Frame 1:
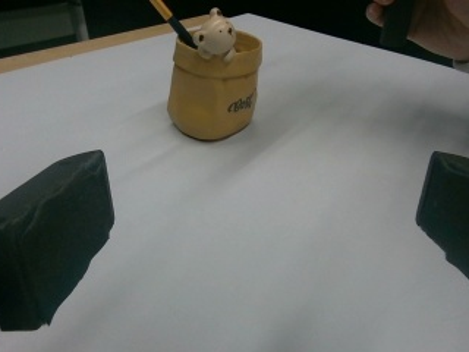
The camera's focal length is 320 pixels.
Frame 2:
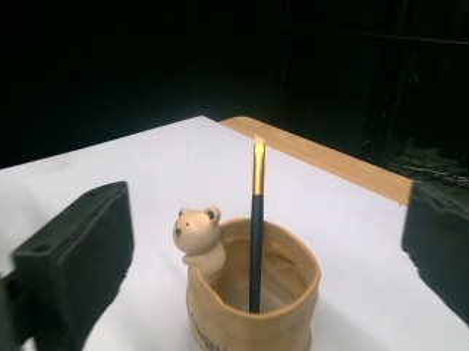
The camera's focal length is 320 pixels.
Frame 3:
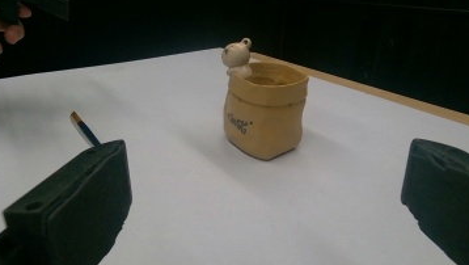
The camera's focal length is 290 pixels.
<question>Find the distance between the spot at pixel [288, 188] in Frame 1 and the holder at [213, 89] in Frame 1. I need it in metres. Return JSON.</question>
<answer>{"answer_m": 0.101}</answer>
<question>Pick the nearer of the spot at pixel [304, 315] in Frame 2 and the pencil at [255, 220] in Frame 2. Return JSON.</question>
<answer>{"answer": "spot at pixel [304, 315] in Frame 2"}</answer>
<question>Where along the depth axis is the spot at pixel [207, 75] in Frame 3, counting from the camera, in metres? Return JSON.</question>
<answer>{"answer_m": 0.514}</answer>
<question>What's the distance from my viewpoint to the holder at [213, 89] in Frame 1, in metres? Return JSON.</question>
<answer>{"answer_m": 0.259}</answer>
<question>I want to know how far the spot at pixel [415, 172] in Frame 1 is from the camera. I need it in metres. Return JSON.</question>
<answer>{"answer_m": 0.280}</answer>
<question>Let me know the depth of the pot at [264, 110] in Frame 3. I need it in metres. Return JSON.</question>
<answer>{"answer_m": 0.252}</answer>
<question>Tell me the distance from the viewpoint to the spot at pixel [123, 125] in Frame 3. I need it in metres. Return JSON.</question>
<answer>{"answer_m": 0.335}</answer>
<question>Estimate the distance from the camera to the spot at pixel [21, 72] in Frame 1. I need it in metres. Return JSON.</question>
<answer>{"answer_m": 0.378}</answer>
